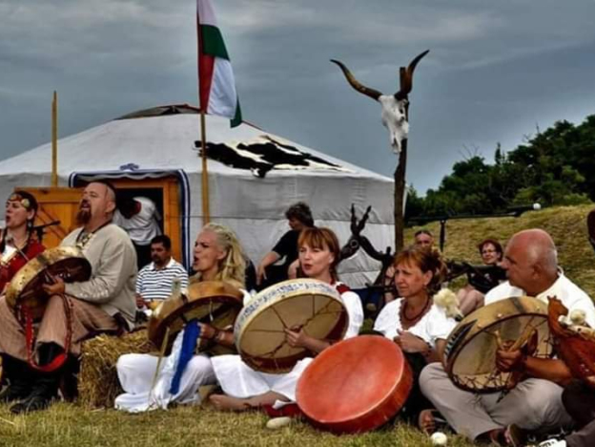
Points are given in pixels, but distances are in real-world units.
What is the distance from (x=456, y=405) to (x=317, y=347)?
36.6 inches

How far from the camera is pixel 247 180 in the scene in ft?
36.7

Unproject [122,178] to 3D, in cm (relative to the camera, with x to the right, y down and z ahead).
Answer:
(-179, -46, 1115)

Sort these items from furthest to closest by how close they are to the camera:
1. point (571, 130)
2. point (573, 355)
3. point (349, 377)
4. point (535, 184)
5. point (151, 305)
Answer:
1. point (571, 130)
2. point (535, 184)
3. point (151, 305)
4. point (349, 377)
5. point (573, 355)

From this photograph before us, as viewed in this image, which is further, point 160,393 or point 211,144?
point 211,144

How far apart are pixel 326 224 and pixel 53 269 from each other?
6.31 metres

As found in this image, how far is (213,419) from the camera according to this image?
526cm

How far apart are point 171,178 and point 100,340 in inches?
207

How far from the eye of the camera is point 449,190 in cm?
2592

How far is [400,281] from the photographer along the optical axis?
492cm

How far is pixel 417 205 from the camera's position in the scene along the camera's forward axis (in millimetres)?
22738

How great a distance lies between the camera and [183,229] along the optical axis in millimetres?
10728

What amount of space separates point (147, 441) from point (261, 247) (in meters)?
6.64

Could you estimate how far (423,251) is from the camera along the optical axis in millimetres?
5004

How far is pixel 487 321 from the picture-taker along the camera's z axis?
4.15 m

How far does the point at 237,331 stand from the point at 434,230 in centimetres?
1231

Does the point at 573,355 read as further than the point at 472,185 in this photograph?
No

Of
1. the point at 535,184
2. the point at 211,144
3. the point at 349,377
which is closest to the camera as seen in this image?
the point at 349,377

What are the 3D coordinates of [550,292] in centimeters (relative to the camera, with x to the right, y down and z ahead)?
(102, 28, 442)

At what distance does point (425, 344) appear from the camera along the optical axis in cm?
488

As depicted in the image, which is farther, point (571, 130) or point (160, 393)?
point (571, 130)

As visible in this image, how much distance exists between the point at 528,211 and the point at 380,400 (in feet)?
41.3

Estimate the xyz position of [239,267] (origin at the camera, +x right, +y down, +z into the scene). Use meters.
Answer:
(-0.31, 0.24, 5.79)
